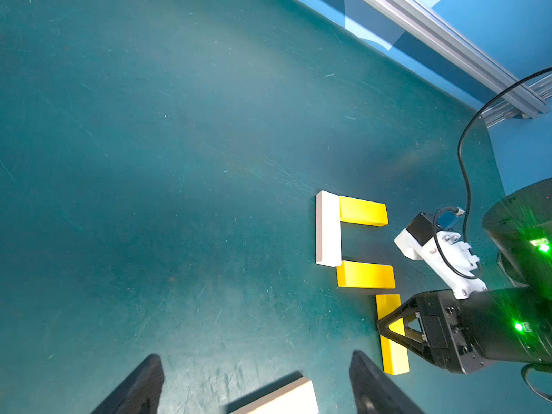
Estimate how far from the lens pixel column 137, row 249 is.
That's 192 millimeters.
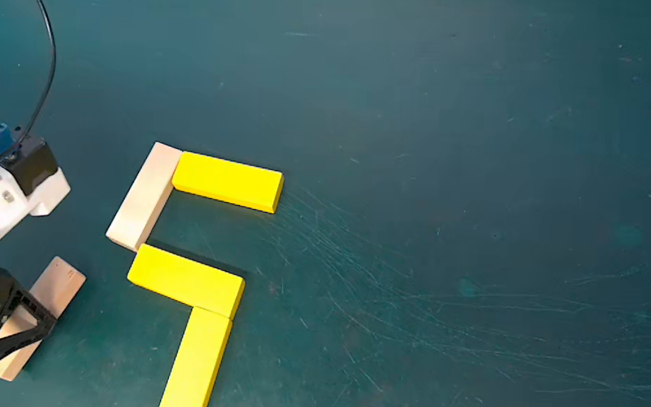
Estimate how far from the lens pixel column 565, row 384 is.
That's 346 millimeters.
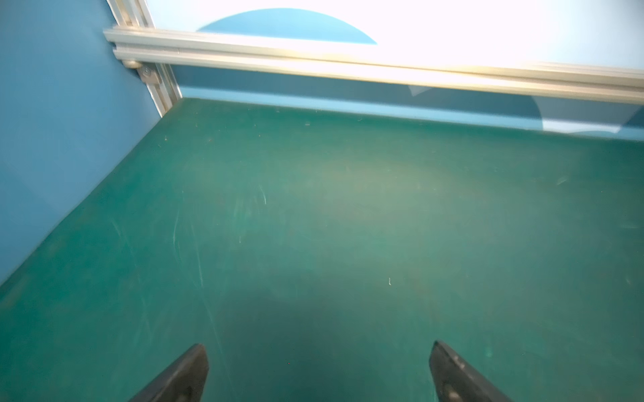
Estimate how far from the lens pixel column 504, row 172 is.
That's 275 millimeters.
